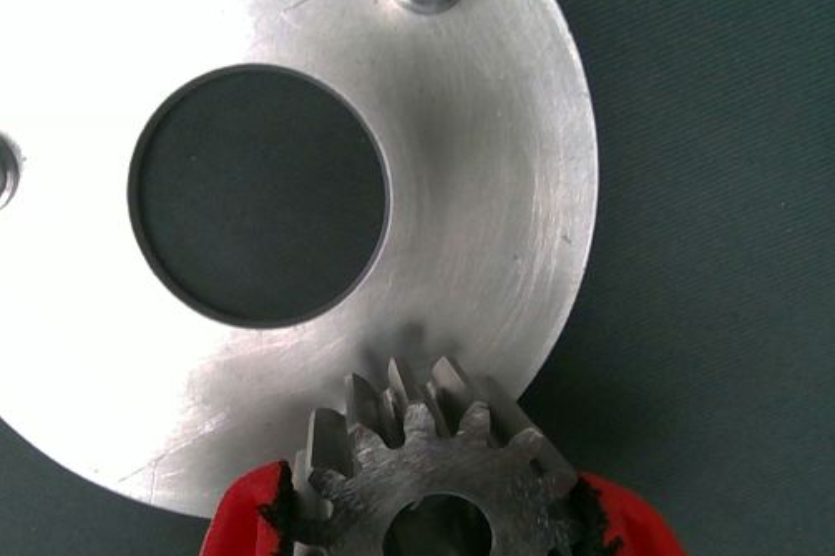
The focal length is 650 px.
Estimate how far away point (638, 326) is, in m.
0.143
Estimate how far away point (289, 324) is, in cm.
12.8
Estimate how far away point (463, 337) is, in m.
0.131
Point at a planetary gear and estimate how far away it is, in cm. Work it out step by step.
Position in the image: (432, 536)
Edge pixels: (306, 518), (564, 514)
Apparent span = √((564 − 306)² + (518 − 514)²) = 258 px
Real span ≈ 3.5 cm
Distance = focal length × real span ÷ apparent span = 650 × 3.5 ÷ 258 = 8.8 cm
